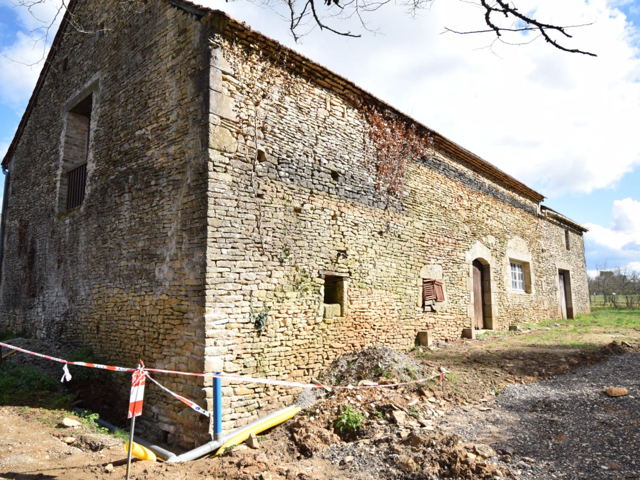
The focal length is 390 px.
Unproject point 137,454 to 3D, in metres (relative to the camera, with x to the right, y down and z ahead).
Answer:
(-2.08, 2.44, 4.37)

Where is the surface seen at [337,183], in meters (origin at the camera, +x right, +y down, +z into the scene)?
(0.35, -1.10, 7.64)

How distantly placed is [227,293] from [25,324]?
759 centimetres

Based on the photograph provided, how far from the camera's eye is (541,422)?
5.11 m

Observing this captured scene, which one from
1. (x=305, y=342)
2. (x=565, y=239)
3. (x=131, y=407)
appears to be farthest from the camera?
(x=565, y=239)

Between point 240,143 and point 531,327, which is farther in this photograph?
point 531,327

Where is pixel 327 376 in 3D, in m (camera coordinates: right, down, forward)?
(0.13, 2.37, 6.77)

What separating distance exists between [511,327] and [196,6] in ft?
40.9

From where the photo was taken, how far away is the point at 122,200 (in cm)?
692

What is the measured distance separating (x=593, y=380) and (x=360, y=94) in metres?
6.81

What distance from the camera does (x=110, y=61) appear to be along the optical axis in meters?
7.97

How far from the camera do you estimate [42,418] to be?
18.2 ft

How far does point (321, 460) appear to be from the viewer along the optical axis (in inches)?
183

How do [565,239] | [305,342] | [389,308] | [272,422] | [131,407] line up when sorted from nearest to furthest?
[131,407] < [272,422] < [305,342] < [389,308] < [565,239]

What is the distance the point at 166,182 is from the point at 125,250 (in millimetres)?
1576

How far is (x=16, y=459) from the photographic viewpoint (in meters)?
4.18

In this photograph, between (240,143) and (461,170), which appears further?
(461,170)

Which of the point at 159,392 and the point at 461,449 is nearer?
the point at 461,449

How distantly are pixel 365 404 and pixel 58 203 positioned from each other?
819 centimetres

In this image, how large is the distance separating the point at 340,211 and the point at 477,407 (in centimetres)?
399

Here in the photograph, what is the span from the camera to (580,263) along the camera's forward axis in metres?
19.5

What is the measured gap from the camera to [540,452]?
421 cm

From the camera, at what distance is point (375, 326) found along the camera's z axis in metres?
8.05
